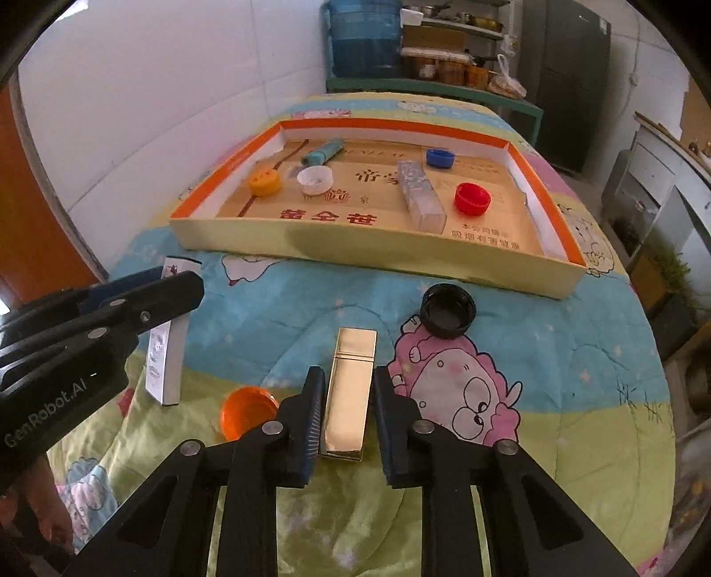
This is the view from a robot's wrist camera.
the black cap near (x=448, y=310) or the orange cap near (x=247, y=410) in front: the orange cap
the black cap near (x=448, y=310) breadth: 0.03 m
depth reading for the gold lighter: 0.11 m
